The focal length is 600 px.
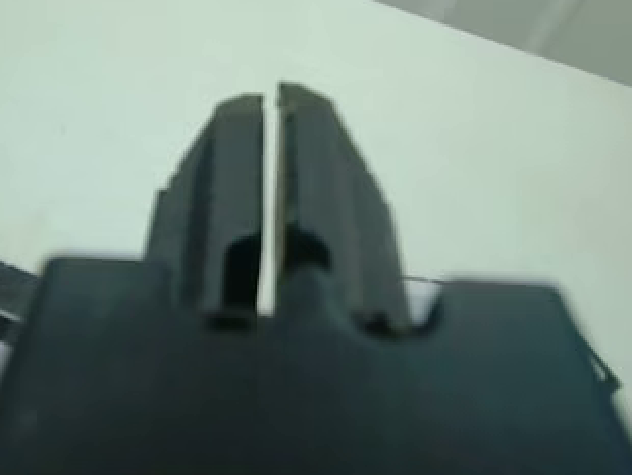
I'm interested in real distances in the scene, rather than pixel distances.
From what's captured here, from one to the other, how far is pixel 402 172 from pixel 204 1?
0.777 feet

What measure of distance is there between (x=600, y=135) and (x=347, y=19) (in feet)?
0.95

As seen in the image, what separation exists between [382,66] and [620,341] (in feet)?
1.00

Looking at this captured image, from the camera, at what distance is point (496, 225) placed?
14.64 inches

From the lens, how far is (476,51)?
0.73 m

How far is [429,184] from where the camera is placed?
0.38m

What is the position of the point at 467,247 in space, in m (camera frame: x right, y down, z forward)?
(0.081, 0.005, 0.334)

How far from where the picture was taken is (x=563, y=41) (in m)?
3.09

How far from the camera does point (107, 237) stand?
221 mm

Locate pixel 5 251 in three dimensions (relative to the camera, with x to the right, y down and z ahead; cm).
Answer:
(-10.4, 0.5, 19.6)

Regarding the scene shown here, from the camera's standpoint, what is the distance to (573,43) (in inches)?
118.85

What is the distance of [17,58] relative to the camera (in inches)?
11.44

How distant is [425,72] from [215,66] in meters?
0.26

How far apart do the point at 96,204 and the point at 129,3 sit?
23.9cm

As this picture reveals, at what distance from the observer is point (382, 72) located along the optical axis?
521mm

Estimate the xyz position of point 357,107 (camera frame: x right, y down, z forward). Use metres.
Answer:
(0.030, -0.094, 0.429)

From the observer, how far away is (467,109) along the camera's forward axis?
1.763 feet
